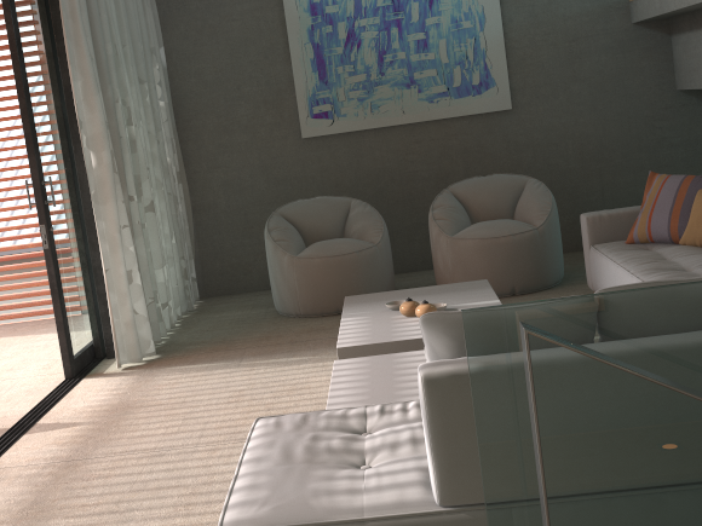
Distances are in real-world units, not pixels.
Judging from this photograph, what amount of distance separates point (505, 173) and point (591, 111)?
1150 millimetres

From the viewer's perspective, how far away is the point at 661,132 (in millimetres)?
8773

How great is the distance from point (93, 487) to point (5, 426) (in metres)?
1.50

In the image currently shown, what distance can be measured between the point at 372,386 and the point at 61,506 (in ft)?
4.55

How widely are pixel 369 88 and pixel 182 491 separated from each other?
5.08m

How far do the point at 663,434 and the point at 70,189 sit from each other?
5.30 m

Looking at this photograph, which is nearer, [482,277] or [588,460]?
[588,460]

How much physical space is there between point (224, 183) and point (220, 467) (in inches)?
183

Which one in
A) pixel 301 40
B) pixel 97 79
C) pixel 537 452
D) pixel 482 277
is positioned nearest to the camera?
pixel 537 452

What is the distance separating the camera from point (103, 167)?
660 cm

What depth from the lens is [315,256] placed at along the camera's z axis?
7527mm

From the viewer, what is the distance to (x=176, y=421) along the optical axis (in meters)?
5.37

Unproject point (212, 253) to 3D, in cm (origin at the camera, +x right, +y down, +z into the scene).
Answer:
(-118, -8, 902)

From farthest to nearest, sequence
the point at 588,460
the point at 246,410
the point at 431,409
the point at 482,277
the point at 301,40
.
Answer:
the point at 301,40
the point at 482,277
the point at 246,410
the point at 431,409
the point at 588,460

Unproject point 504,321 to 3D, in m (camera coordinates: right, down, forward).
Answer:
(0.33, 0.12, 2.34)

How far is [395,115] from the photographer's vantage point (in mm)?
8777

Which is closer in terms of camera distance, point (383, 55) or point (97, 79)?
point (97, 79)

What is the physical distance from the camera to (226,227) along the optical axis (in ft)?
29.5

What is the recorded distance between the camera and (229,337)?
7.27m

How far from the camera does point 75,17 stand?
646cm

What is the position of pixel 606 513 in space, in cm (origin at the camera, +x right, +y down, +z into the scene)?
(56, 55, 240)

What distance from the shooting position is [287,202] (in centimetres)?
894

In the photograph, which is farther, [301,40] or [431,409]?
[301,40]
